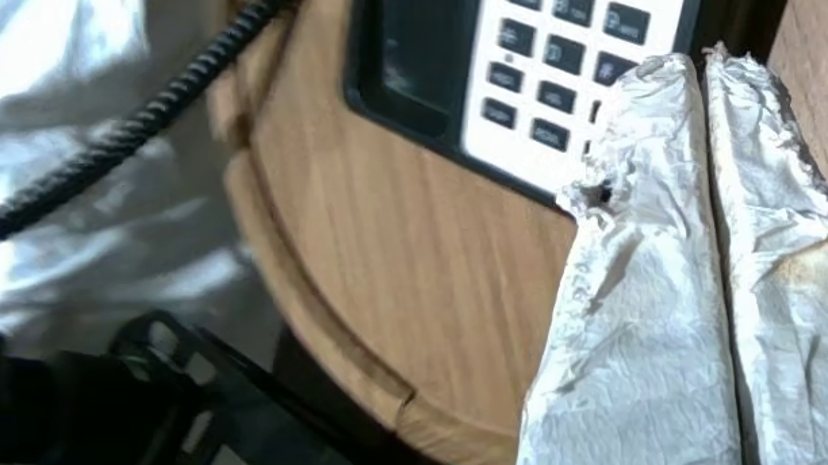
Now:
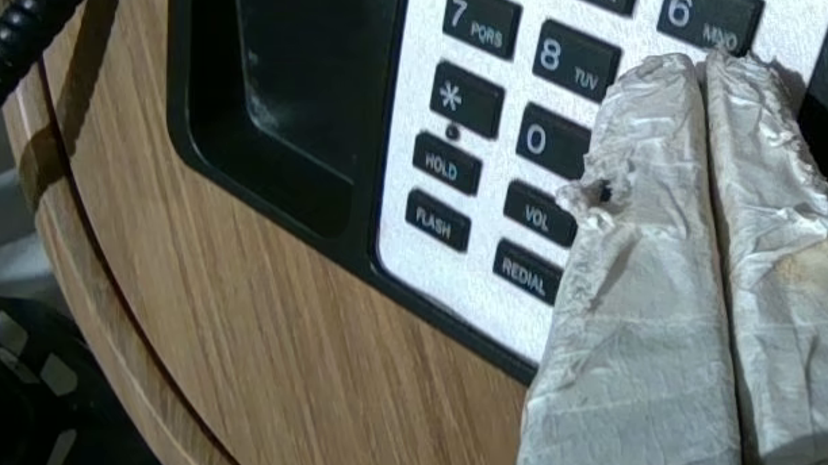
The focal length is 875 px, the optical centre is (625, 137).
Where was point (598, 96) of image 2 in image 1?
[584, 22]
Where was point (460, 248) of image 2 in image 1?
[511, 127]
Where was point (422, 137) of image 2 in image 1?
[492, 64]
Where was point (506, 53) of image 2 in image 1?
[537, 6]
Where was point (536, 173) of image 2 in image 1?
[554, 74]
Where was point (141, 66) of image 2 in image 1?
[310, 67]
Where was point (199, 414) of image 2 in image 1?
[333, 309]
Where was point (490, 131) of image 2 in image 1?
[529, 53]
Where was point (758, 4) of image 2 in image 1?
out of view
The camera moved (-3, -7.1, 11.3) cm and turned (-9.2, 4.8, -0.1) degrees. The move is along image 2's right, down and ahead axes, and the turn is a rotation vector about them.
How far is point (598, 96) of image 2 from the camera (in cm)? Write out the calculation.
Same point in image 1: (584, 22)
Lens distortion: small
Without the rotation = (584, 22) rotated by (9.2, -4.8, 0.1) degrees = (507, -127)
Parallax in y = -127 - 96 = -223 px
Pixels from centre = -127 - 137 = -264 px
Depth = (focal length * move down - pixels from centre * move ahead) / parallax = (875 * (-7.1) - (-264) * 11.3) / (-223) = (-6212.5 - (-2983.2)) / (-223) = -3229.3 / (-223) = 14.5 cm
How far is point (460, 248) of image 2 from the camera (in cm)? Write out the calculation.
Same point in image 1: (511, 127)
Lens distortion: small
Without the rotation = (511, 127) rotated by (9.2, -4.8, 0.1) degrees = (433, -17)
Parallax in y = -17 - 248 = -265 px
Pixels from centre = -17 - 137 = -154 px
Depth = (focal length * move down - pixels from centre * move ahead) / parallax = (875 * (-7.1) - (-154) * 11.3) / (-265) = (-6212.5 - (-1740.2)) / (-265) = -4472.3 / (-265) = 16.9 cm
